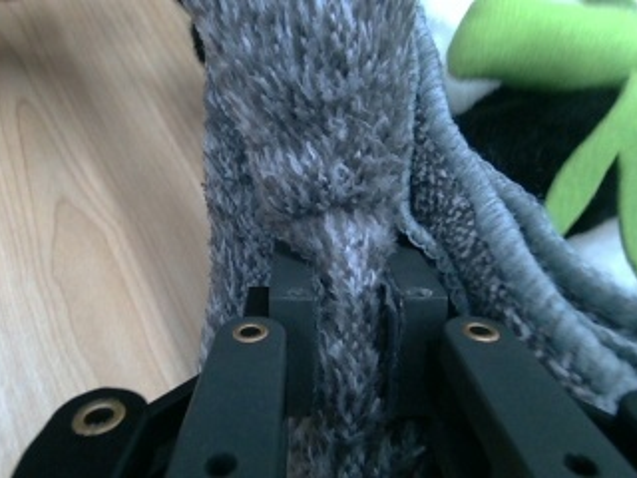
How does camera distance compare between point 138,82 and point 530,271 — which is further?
point 138,82

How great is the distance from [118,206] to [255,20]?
0.12m

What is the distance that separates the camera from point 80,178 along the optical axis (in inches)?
7.05

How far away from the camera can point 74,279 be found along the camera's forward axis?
0.526ft

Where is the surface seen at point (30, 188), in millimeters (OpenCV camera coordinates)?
(-119, -21, 174)

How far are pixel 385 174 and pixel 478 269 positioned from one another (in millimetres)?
28

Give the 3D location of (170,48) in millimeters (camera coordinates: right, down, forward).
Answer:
(-76, -97, 218)

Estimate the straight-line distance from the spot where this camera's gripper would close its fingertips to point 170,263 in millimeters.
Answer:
85

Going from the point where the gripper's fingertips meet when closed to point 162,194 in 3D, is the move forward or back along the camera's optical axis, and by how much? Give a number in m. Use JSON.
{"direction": "forward", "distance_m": 0.069}

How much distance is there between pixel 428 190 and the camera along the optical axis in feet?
0.33

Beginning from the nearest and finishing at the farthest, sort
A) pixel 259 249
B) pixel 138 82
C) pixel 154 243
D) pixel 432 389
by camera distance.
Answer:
pixel 432 389, pixel 259 249, pixel 154 243, pixel 138 82

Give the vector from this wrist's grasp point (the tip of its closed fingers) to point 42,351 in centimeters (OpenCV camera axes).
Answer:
(-10.2, 3.3, 3.5)

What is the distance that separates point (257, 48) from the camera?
8.3 cm

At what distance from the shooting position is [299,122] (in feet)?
0.28

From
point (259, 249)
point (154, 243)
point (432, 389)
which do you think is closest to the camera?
point (432, 389)

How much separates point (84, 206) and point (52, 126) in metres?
0.05

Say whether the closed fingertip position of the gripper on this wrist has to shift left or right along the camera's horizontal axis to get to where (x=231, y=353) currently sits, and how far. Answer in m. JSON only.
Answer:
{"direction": "left", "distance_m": 0.018}

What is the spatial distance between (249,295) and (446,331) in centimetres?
3.8

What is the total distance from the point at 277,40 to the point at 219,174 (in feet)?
0.11

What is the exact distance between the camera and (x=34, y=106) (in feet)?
0.63

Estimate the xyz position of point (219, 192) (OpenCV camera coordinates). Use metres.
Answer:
(-0.024, -0.011, 0.104)

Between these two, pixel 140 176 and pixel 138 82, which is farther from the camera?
pixel 138 82

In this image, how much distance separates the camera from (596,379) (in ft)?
0.27

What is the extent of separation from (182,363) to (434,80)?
0.12 meters

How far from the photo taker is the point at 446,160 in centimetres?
9.9

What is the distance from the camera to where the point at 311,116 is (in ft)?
0.28

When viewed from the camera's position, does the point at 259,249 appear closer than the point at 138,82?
Yes
